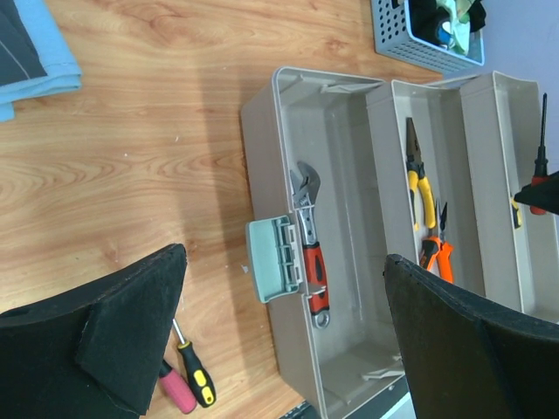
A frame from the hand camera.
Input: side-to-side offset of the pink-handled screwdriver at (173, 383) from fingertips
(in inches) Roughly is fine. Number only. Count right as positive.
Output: -5
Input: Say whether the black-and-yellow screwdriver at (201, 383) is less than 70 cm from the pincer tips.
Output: Yes
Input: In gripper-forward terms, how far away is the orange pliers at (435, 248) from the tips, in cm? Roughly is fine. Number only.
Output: 19
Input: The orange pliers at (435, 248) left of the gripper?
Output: No
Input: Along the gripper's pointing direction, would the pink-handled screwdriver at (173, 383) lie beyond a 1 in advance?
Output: No
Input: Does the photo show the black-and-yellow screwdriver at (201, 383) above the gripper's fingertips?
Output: No
